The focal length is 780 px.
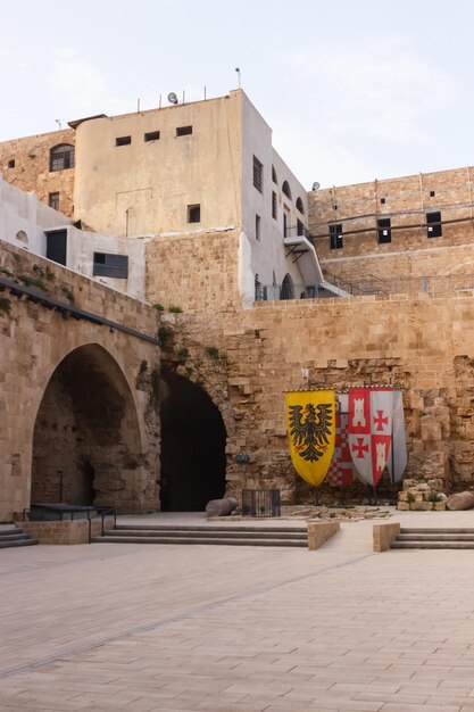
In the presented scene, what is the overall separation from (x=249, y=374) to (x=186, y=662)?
54.1 ft

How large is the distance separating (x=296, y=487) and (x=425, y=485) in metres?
3.62

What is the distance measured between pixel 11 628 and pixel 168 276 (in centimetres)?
1742

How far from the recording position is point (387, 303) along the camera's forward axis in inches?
800

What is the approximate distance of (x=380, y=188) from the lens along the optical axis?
30375 mm

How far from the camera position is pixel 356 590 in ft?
24.1

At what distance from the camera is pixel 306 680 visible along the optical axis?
4.04 metres

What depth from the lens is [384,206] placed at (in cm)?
3011

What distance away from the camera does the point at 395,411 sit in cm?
1914

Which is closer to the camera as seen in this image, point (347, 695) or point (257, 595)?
point (347, 695)

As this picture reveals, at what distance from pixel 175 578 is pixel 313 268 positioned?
21209 millimetres

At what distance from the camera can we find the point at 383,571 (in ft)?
29.0

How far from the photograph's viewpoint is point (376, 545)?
11070 mm

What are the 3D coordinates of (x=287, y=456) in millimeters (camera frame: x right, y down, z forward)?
(1293, 2600, 20266)

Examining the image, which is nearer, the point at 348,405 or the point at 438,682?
the point at 438,682

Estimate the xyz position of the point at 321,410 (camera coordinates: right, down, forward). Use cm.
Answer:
(204, 131, 1903)

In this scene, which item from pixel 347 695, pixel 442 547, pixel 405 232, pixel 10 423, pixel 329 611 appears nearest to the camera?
pixel 347 695

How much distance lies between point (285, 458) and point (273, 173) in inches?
426

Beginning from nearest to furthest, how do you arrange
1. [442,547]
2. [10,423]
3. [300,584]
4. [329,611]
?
[329,611], [300,584], [442,547], [10,423]

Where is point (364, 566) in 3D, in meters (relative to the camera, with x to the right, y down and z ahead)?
(1.51, 2.50, 9.31)

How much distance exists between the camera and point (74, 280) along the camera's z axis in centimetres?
1712

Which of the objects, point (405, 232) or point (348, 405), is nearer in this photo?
point (348, 405)

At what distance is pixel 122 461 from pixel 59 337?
447 cm
